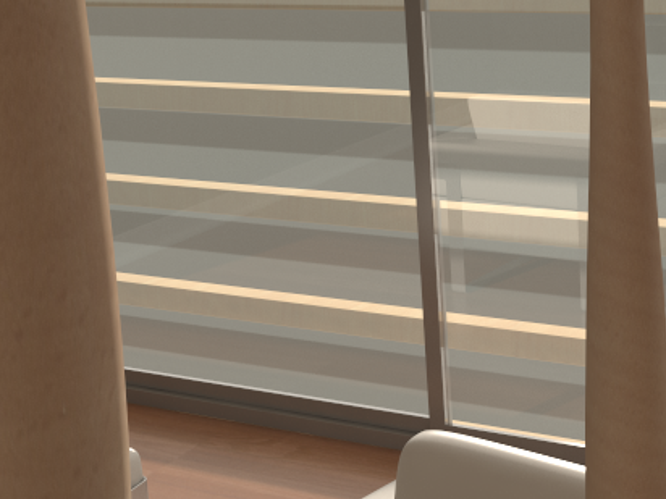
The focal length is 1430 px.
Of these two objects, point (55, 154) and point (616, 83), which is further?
point (616, 83)

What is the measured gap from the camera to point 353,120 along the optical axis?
3.92 meters

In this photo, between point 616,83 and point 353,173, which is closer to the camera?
point 616,83

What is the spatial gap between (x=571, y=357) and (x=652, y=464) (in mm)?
2991

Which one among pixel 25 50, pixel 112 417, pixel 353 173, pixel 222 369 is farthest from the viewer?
pixel 222 369

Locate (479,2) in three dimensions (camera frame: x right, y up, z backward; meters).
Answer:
(0.37, 0.63, -3.58)

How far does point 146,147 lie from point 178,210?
0.21 m

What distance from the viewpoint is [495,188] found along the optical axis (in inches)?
146

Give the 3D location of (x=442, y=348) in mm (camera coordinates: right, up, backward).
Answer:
(299, -269, -3933)

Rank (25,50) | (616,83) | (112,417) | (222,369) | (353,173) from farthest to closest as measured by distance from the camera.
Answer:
(222,369)
(353,173)
(616,83)
(112,417)
(25,50)

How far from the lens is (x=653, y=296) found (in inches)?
29.4

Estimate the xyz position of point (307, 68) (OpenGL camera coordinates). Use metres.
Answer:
(-0.07, 0.50, -3.96)

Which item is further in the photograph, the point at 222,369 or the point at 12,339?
the point at 222,369

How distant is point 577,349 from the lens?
370cm

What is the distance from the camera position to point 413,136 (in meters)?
3.80

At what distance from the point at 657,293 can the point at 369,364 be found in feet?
11.1

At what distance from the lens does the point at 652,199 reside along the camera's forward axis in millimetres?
737

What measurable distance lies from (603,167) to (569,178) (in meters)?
2.89

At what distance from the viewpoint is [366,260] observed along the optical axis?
13.2ft

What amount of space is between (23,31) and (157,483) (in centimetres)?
377

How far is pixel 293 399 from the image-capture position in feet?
14.1

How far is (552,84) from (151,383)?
5.72ft

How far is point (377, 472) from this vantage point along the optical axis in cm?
398
